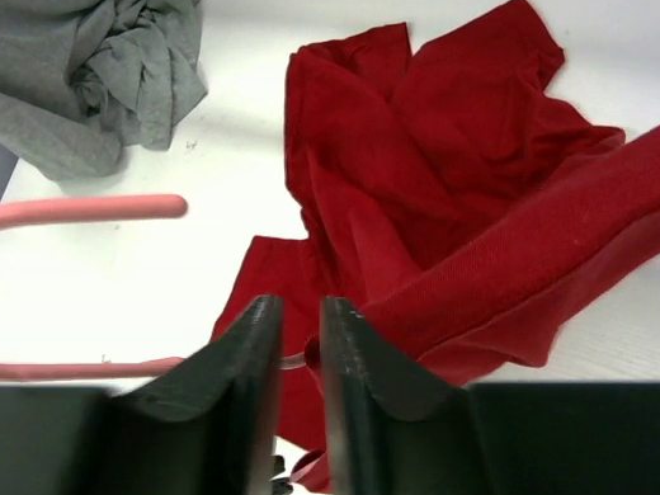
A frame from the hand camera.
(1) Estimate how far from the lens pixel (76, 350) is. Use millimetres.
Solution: 577 mm
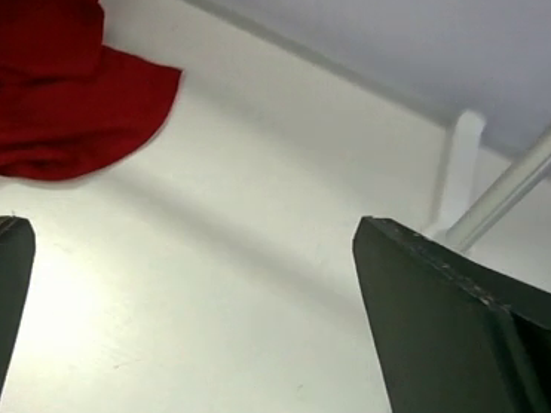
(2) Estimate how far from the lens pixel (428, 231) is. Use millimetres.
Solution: 598 mm
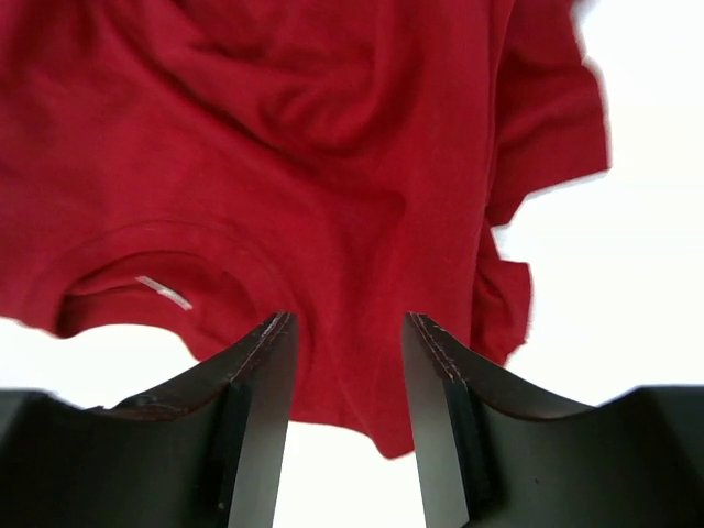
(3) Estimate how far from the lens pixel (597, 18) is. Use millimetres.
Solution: 206 mm
